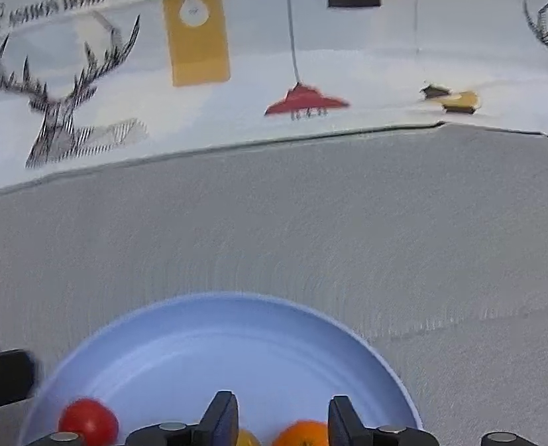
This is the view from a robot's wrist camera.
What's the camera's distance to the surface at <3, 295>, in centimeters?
Looks like 31.1 centimeters.
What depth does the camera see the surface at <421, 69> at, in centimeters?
I'd say 50.4 centimeters.
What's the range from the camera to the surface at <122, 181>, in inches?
The surface at <122, 181> sits about 15.6 inches away.
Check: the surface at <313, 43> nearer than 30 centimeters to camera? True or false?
false
